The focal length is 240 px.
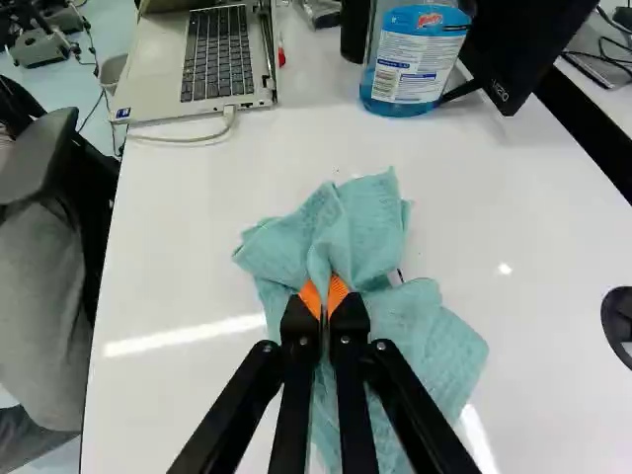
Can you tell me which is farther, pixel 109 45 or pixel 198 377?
pixel 109 45

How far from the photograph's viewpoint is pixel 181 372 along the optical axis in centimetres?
19.1

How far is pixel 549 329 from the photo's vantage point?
0.691ft

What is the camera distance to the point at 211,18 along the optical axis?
41.7cm

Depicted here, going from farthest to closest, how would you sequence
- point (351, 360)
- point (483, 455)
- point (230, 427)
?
1. point (483, 455)
2. point (351, 360)
3. point (230, 427)

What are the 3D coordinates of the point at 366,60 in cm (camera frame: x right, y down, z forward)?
(5.1, -22.7, 28.8)

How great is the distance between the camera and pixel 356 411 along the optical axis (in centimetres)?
9.4

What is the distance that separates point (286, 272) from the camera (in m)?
0.195

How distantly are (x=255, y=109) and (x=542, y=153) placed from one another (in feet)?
1.288

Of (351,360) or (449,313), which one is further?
(449,313)

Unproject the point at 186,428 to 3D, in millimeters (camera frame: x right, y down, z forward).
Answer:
(-105, 138, 175)

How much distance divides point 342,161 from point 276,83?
0.448ft

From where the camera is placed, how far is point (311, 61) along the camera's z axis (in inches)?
15.22

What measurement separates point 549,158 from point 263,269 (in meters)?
0.382

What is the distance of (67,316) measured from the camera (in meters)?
0.410

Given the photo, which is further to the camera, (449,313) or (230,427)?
(449,313)

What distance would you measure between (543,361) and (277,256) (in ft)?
0.805

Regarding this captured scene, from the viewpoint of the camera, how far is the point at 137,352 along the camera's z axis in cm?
19.6

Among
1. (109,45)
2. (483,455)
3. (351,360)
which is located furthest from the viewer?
(109,45)

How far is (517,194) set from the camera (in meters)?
0.276

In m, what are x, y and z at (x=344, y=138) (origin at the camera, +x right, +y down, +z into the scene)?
(0.025, -0.141, 0.312)

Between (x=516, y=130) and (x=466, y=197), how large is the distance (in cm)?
15.2

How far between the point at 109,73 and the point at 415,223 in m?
1.589
